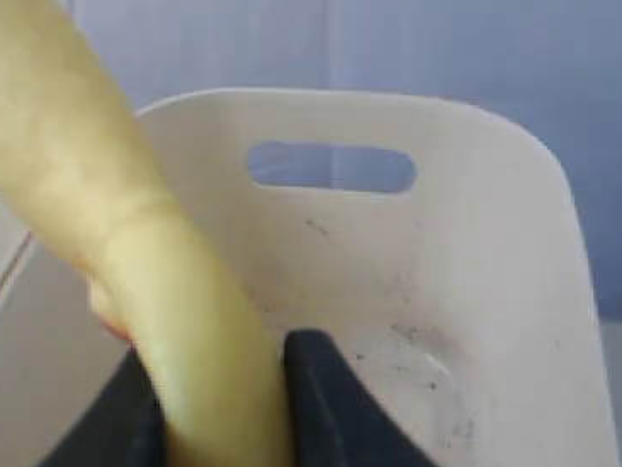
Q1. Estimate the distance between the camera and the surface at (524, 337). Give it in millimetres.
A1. About 313 millimetres.

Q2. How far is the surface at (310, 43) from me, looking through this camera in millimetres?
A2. About 492 millimetres.

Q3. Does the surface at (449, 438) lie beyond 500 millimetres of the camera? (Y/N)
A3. N.

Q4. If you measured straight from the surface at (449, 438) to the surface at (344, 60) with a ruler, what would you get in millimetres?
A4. About 228 millimetres.

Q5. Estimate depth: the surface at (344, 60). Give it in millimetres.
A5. About 495 millimetres.

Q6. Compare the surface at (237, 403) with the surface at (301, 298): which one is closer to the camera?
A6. The surface at (237, 403).

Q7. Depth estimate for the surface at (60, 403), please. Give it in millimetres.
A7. About 285 millimetres.

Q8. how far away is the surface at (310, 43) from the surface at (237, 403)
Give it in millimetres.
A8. About 418 millimetres.

